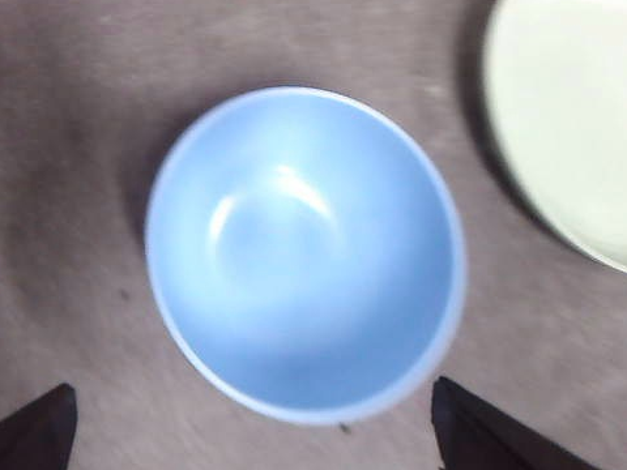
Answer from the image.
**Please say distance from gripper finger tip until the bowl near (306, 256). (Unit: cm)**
About 17.5cm

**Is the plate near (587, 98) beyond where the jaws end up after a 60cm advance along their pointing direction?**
No

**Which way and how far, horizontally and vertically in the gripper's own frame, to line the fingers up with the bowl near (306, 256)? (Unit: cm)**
Right by 2.4cm, down by 3.3cm

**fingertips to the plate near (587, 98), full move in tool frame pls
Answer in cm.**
Right by 19.4cm, up by 3.4cm, forward by 25.8cm

